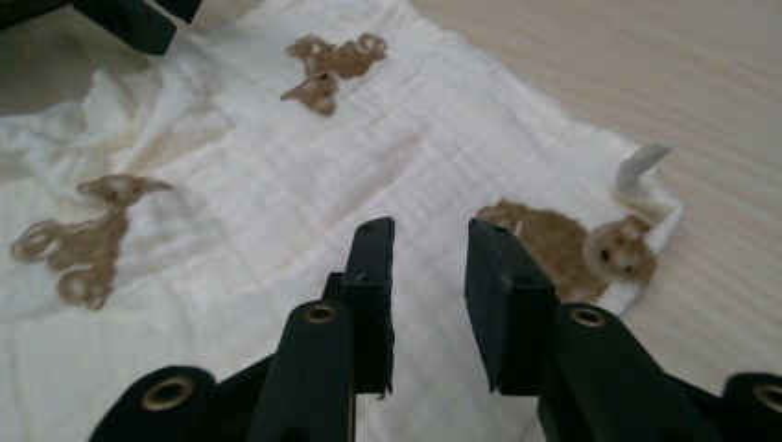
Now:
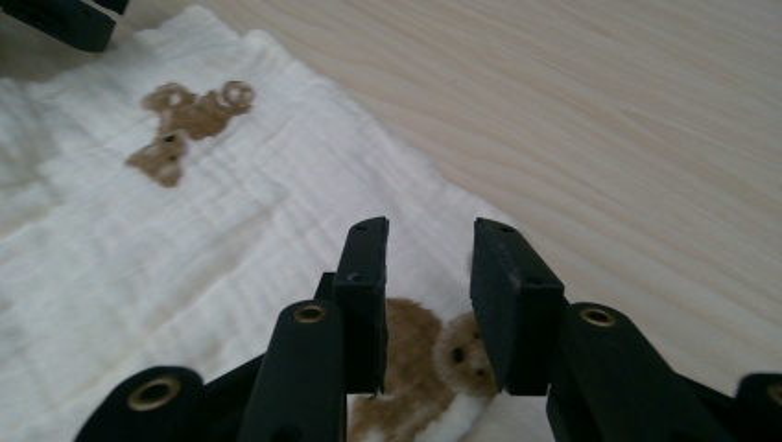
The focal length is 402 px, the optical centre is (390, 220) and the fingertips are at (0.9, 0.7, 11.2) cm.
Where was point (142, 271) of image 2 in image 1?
[314, 181]
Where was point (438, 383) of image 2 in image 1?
[590, 276]
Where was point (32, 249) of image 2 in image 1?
[216, 163]
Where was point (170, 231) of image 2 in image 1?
[332, 151]
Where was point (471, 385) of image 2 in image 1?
[622, 276]
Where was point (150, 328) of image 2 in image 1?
[329, 224]
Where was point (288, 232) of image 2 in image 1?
[436, 156]
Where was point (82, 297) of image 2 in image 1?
[267, 198]
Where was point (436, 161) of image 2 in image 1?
[565, 101]
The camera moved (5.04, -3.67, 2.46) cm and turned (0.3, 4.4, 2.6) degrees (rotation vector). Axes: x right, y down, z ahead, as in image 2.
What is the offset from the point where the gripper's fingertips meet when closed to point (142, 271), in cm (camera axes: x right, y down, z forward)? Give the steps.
In image 1: (314, 181)
Lens distortion: small
Corrected for the turn = (314, 181) rotated by (-0.3, -4.4, -2.6) degrees = (280, 187)
Shift in x = 280 − 142 = 138 px
Pixels from centre = 280 − 390 = -110 px
Depth = (focal length × move right − pixels from centre × move ahead) ÷ shift = (402 × 5.04 − (-110) × 2.46) ÷ 138 = (2026.08 − (-270.6)) ÷ 138 = 2296.68 ÷ 138 = 16.6 cm
Right of the camera = (x − centre x) × depth ÷ focal length = (142 − 390) × 16.6 ÷ 402 = -10.2 cm
Down from the camera = (y − centre y) × depth ÷ focal length = (271 − 220) × 16.6 ÷ 402 = 2.1 cm
From the fingertips = (right, down, depth) − fingertips = (-10.2, 2.1, 16.6) − (0.9, 0.7, 11.2) = (-11.1, 1.4, 5.4) cm
Would the fingertips close on that exact spot? no
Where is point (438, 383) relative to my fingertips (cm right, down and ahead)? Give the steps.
In image 1: (590, 276)
Lens distortion: small
Corrected for the turn = (590, 276) rotated by (-0.3, -4.4, -2.6) degrees = (555, 268)
Shift in x = 555 − 438 = 117 px
Pixels from centre = 555 − 390 = 165 px
Depth = (focal length × move right − pixels from centre × move ahead) ÷ shift = (402 × 5.04 − 165 × 2.46) ÷ 117 = (2026.08 − 405.9) ÷ 117 = 1620.18 ÷ 117 = 13.8 cm
Right of the camera = (x − centre x) × depth ÷ focal length = (438 − 390) × 13.8 ÷ 402 = 1.6 cm
Down from the camera = (y − centre y) × depth ÷ focal length = (383 − 220) × 13.8 ÷ 402 = 5.6 cm
From the fingertips = (right, down, depth) − fingertips = (1.6, 5.6, 13.8) − (0.9, 0.7, 11.2) = (0.7, 4.9, 2.6) cm
Would the fingertips close on that exact spot? no
